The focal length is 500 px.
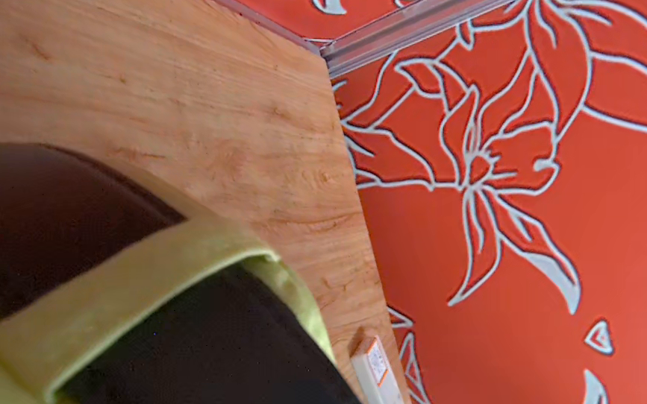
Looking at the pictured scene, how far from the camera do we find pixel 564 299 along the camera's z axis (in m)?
0.605

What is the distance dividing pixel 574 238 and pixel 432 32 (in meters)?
0.319

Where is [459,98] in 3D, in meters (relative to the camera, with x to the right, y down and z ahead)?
(0.186, -0.129, 0.675)

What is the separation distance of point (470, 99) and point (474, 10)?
0.105 meters

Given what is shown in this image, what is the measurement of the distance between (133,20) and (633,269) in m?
0.576

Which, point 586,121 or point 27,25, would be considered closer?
point 27,25

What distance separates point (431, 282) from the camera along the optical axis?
0.692 metres

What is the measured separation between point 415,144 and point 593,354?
0.356 m

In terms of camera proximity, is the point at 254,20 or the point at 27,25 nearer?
the point at 27,25

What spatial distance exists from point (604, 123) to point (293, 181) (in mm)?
383

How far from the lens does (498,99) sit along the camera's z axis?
649 millimetres

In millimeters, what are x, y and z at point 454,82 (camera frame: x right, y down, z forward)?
(181, -148, 678)

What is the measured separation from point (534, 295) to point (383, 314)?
20.2 centimetres

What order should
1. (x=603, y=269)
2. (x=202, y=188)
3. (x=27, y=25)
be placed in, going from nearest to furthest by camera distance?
(x=27, y=25) < (x=202, y=188) < (x=603, y=269)

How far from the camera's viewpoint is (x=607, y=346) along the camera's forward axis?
0.579 m

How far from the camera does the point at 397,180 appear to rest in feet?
2.351

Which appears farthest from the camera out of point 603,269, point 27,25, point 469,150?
point 469,150

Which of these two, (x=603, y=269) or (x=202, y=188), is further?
(x=603, y=269)

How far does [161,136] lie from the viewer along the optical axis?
394 millimetres

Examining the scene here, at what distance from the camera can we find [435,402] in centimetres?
68.7

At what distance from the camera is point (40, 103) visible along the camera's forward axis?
0.321 m

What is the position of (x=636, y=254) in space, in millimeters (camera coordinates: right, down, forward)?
(386, 59, 565)

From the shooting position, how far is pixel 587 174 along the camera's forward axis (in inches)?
23.43
